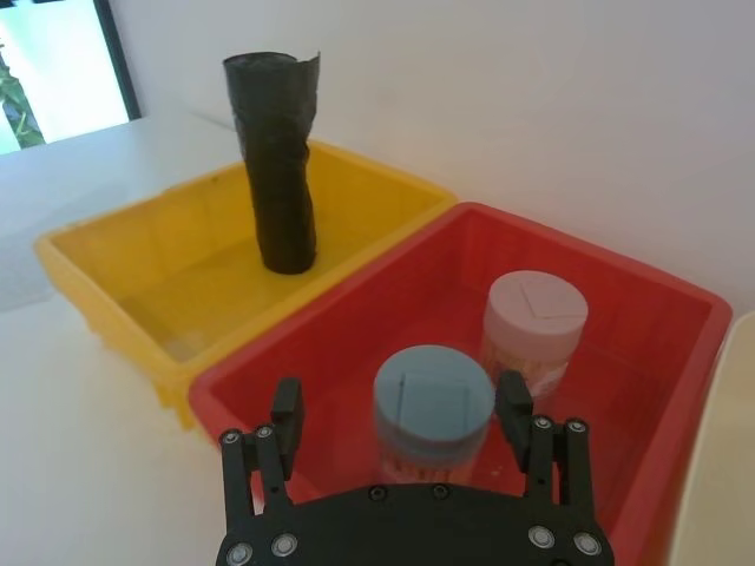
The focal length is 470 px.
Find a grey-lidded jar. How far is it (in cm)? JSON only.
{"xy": [433, 407], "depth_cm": 18.6}
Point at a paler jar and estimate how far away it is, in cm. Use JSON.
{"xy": [533, 324], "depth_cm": 22.6}
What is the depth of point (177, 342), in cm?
33.4
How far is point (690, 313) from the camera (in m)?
0.27
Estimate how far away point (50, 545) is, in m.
0.23
